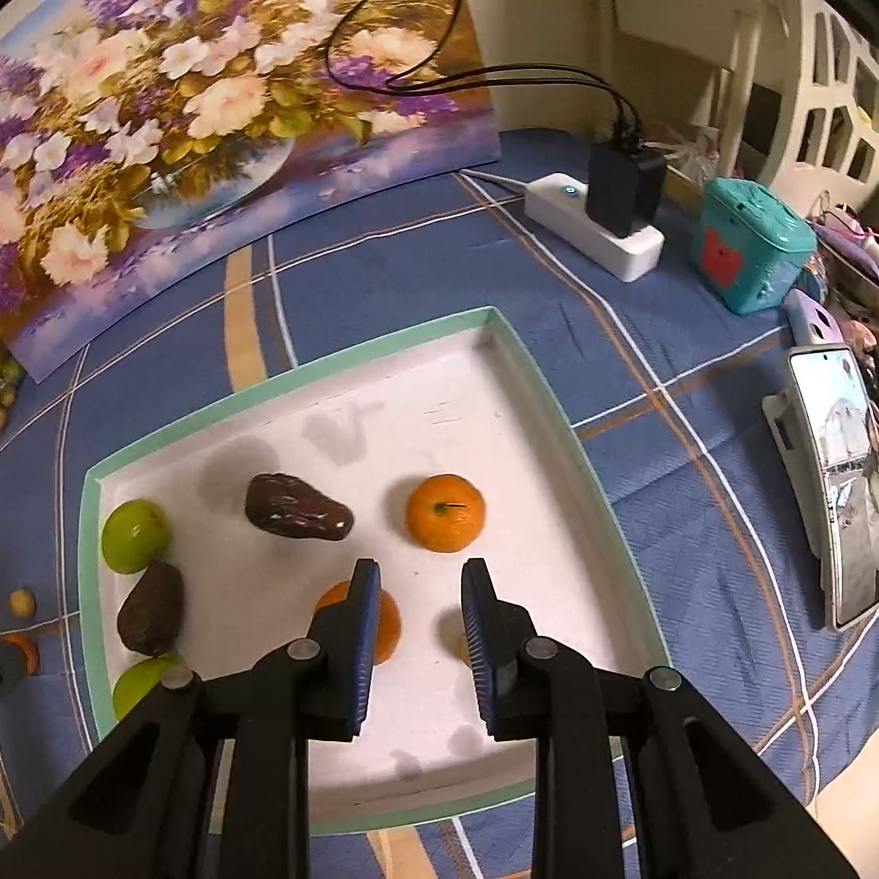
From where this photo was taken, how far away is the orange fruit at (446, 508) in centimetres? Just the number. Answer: 17.5
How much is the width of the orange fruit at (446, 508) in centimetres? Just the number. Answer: 3.5
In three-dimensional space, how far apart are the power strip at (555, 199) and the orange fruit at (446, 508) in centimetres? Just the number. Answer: 25.9
